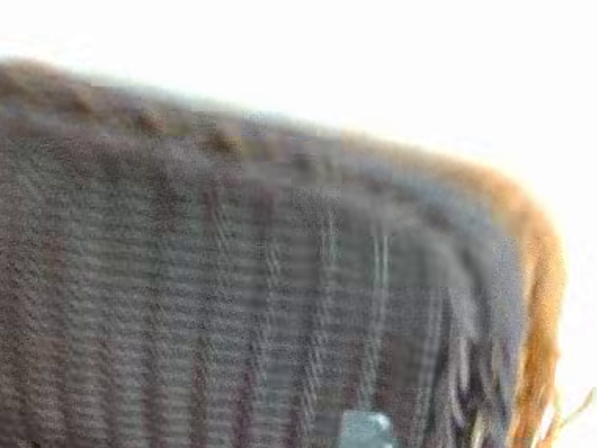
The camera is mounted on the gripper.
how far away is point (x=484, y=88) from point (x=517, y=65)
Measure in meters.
0.016 m
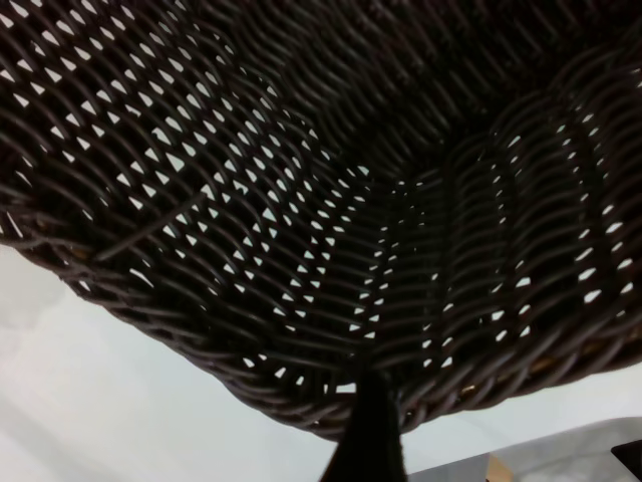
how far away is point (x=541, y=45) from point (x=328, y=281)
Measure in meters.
0.100 m
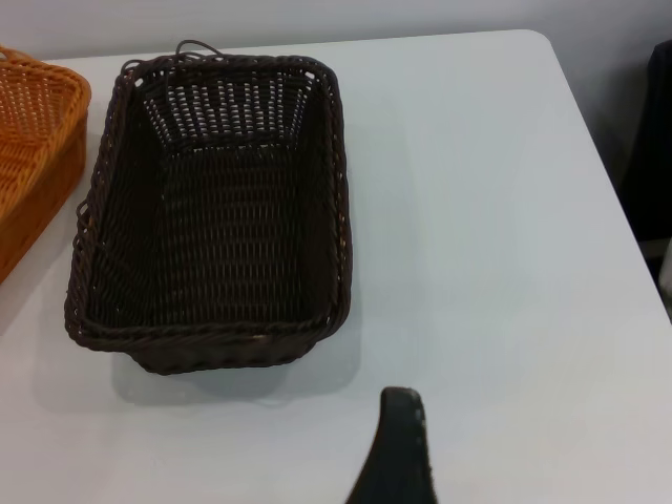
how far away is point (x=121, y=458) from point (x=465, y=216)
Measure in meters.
0.348 m
